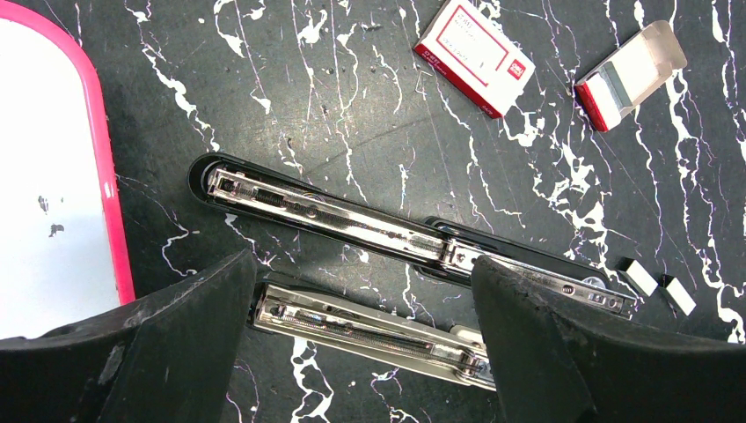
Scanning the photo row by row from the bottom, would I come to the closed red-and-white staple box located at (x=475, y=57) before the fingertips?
no
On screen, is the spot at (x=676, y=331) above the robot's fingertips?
no
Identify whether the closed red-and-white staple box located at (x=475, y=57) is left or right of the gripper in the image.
right
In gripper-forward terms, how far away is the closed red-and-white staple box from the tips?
roughly 13.3 centimetres
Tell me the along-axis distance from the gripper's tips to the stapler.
roughly 4.5 centimetres
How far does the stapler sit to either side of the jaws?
0.5 centimetres to the left
